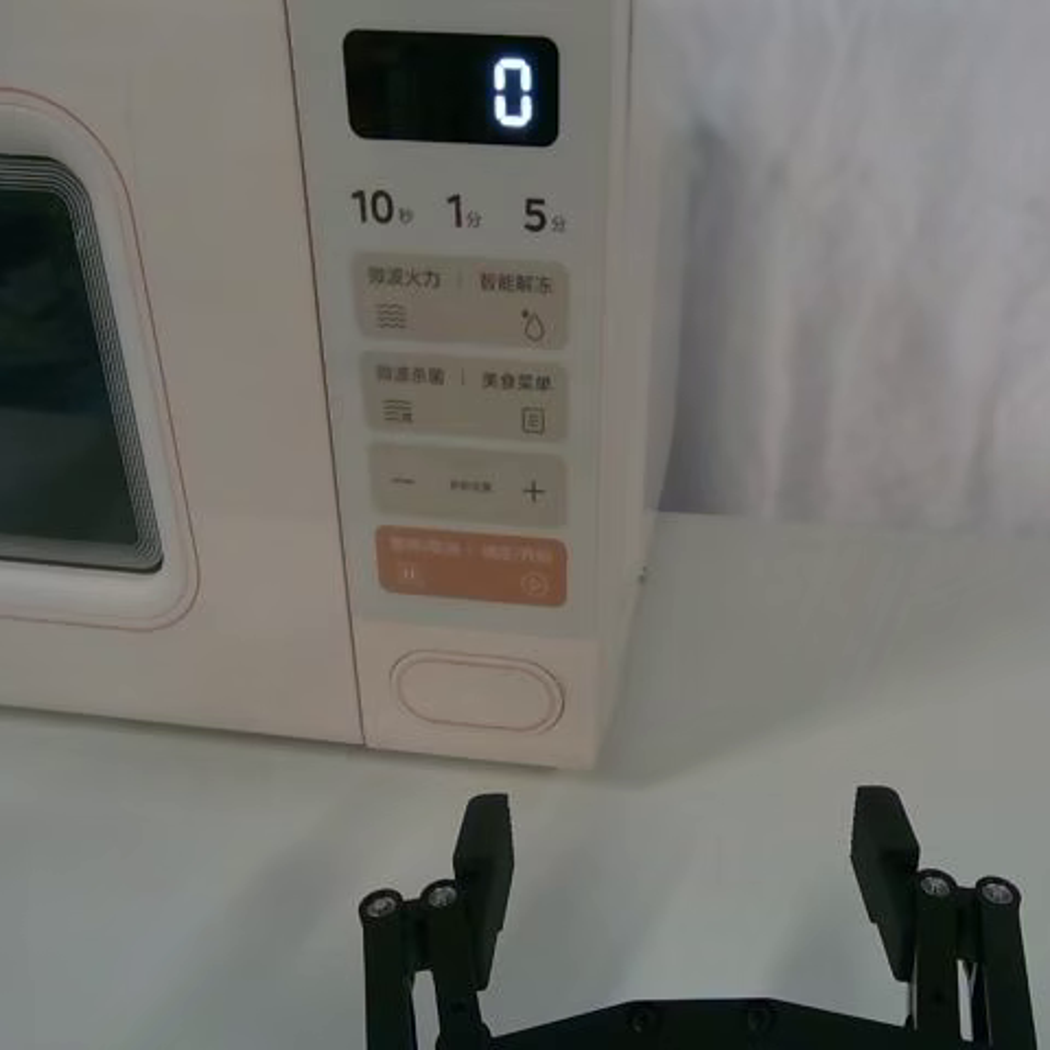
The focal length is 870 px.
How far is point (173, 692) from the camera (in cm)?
29.6
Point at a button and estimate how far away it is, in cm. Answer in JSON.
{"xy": [475, 696], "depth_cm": 28.0}
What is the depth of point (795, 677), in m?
0.371
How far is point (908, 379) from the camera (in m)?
0.562
